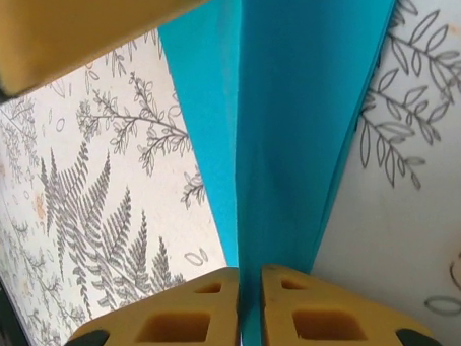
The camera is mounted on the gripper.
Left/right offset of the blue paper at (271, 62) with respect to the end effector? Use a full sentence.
Laterally, the blue paper at (271, 62) lies away from the gripper tips by 0.4 centimeters right.
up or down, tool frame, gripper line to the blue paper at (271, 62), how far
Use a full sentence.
The vertical component of the blue paper at (271, 62)'s offset from the gripper axis, in the wrist image, is 5.0 centimeters up.
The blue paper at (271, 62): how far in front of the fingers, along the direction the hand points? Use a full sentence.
The axial distance from the jaws to the blue paper at (271, 62) is 1.1 centimeters.
